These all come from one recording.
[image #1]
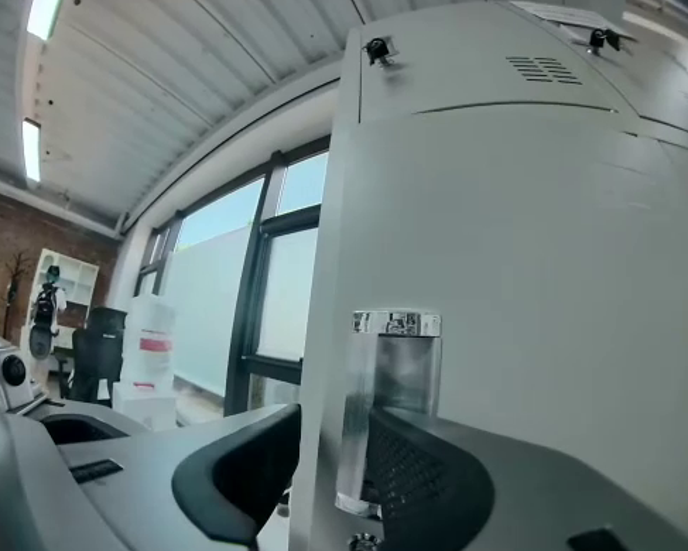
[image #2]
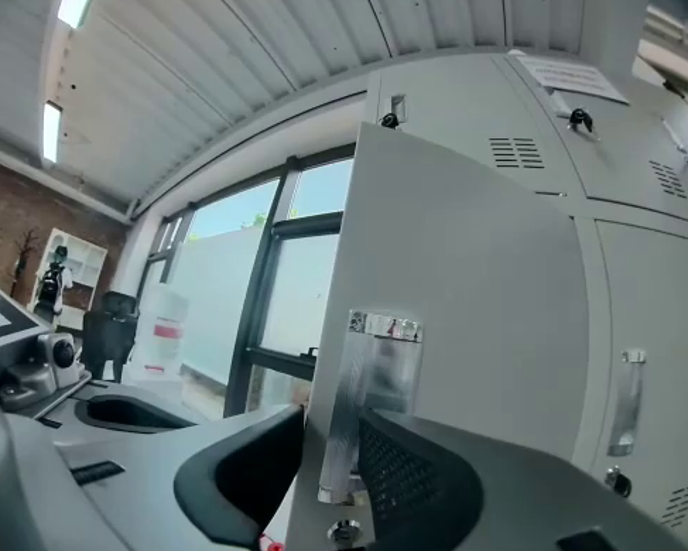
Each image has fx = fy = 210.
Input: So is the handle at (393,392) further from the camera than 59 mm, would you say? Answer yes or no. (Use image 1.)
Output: Yes.
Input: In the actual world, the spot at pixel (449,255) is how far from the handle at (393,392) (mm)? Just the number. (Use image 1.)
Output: 84
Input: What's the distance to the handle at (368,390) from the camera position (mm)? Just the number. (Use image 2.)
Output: 106
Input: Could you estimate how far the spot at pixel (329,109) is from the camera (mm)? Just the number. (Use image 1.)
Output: 1180
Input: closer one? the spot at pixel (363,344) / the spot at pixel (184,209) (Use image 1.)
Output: spot at pixel (363,344)
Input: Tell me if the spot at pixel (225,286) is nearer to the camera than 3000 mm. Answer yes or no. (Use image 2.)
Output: Yes.
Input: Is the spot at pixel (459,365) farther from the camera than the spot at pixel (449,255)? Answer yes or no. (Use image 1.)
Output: No.
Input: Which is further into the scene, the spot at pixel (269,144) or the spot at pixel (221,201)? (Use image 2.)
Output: spot at pixel (221,201)
